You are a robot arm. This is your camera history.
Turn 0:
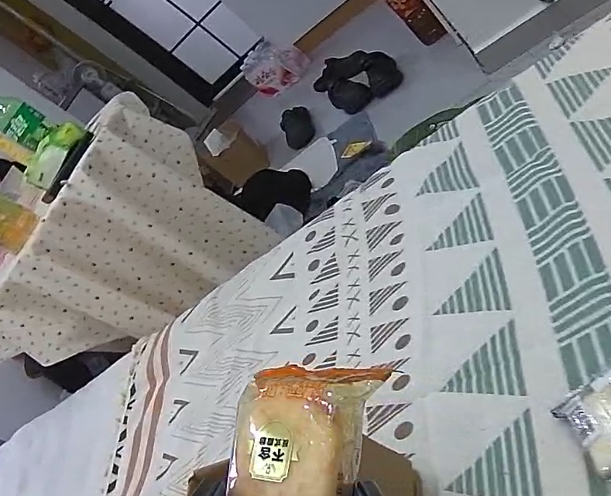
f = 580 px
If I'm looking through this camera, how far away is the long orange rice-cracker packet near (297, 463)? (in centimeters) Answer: The estimated depth of the long orange rice-cracker packet near (297, 463) from the camera is 12.2 cm.
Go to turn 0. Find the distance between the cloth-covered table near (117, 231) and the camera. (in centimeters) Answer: The camera is separated from the cloth-covered table near (117, 231) by 96.9 cm.
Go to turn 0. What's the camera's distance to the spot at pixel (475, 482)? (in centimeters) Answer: The image puts the spot at pixel (475, 482) at a depth of 34.6 cm.
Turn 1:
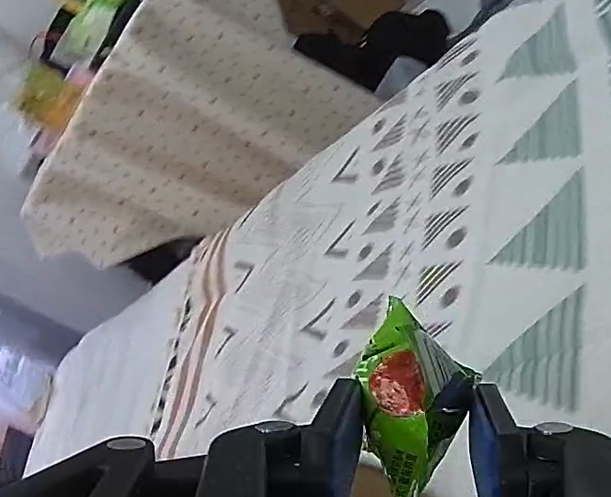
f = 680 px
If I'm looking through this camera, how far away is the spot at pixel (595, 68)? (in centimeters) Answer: The camera sees the spot at pixel (595, 68) at a depth of 39.8 cm.
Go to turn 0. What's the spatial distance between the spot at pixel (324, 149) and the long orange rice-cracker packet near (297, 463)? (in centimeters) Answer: Measured point to point, the spot at pixel (324, 149) and the long orange rice-cracker packet near (297, 463) are 185.6 cm apart.
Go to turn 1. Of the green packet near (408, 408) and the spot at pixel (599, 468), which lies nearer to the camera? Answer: Between the green packet near (408, 408) and the spot at pixel (599, 468), the lens is nearest to the spot at pixel (599, 468).
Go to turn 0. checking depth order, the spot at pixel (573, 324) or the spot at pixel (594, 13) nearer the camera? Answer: Of the spot at pixel (573, 324) and the spot at pixel (594, 13), the camera is closer to the spot at pixel (573, 324).
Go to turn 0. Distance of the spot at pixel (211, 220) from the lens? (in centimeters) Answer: The image puts the spot at pixel (211, 220) at a depth of 105.7 cm.
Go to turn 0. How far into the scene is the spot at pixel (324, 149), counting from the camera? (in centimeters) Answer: The spot at pixel (324, 149) appears at a camera distance of 193.7 cm.
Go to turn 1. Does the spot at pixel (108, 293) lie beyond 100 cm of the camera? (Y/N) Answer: Y.
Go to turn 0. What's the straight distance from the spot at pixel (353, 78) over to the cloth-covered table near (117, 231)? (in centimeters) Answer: As the crow flies, the spot at pixel (353, 78) to the cloth-covered table near (117, 231) is 135.9 cm.
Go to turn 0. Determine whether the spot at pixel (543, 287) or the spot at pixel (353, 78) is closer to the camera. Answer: Between the spot at pixel (543, 287) and the spot at pixel (353, 78), the lens is nearest to the spot at pixel (543, 287).
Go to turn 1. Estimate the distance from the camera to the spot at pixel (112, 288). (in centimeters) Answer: The distance between the lens and the spot at pixel (112, 288) is 185.3 cm.
